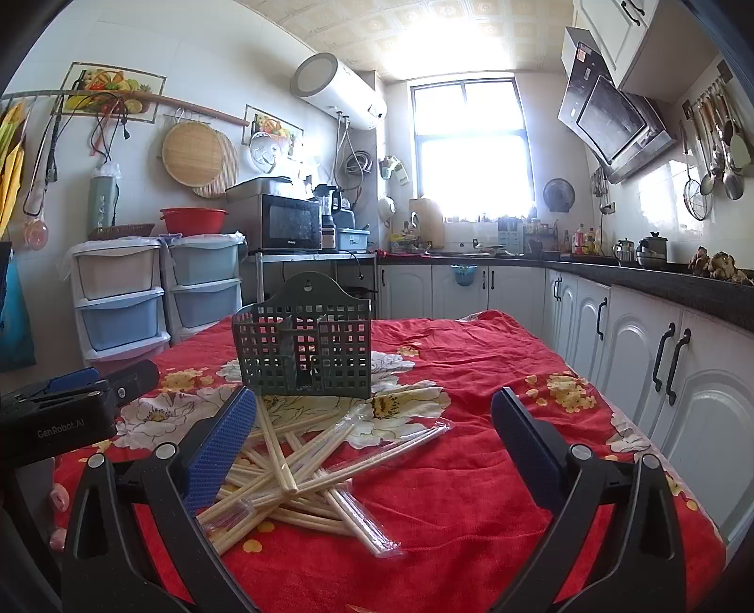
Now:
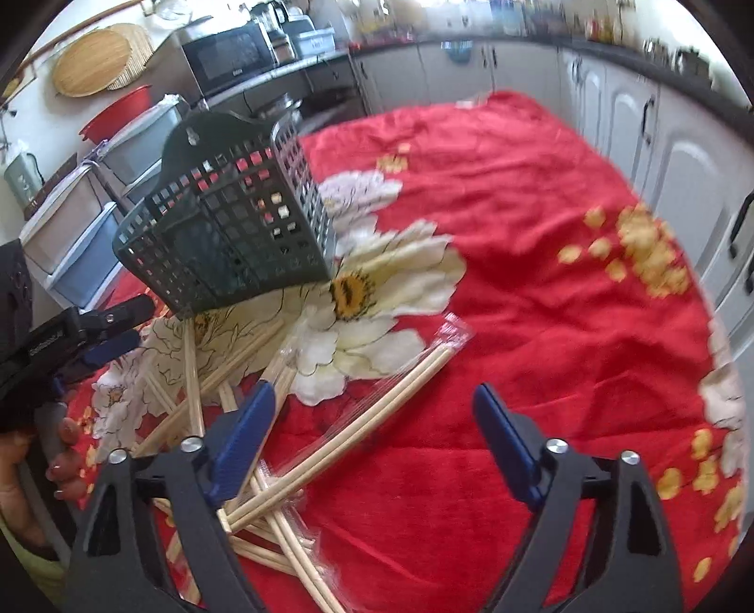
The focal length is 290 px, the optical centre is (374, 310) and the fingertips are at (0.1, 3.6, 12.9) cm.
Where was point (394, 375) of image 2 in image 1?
[409, 440]
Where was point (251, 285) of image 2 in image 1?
[317, 389]
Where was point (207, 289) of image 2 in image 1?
[284, 381]
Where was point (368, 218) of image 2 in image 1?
[392, 377]
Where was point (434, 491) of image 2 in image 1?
[437, 483]
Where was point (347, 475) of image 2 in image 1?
[381, 479]
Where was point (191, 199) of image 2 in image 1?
[291, 322]
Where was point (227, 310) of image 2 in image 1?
[296, 397]
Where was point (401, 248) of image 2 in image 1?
[416, 389]
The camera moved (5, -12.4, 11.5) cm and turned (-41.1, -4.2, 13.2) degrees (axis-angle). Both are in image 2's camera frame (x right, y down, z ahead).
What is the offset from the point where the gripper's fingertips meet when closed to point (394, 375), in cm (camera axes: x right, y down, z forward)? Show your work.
Match in image 1: (409, 440)
Lens distortion: too large to triangulate
Estimated depth ≈ 16.1 cm
Right of the camera = (x - centre x) · depth / focal length = (394 - 374) · 16.1 / 290 = 1.1 cm
Down from the camera = (y - centre y) · depth / focal length = (375 - 310) · 16.1 / 290 = 3.6 cm
Offset = (right, down, depth) - fingertips = (1.1, 3.6, 16.1) - (0.1, 3.6, 12.9) = (1.0, 0.0, 3.2) cm
Between the fingers? no
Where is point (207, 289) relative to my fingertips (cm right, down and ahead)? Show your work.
Match in image 1: (284, 381)
Lens distortion: too large to triangulate
Estimated depth ≈ 21.9 cm
Right of the camera ≈ -14.3 cm
Down from the camera ≈ -1.8 cm
Offset = (right, down, depth) - fingertips = (-14.3, -1.8, 21.9) - (0.1, 3.6, 12.9) = (-14.4, -5.4, 9.0) cm
Between the fingers? no
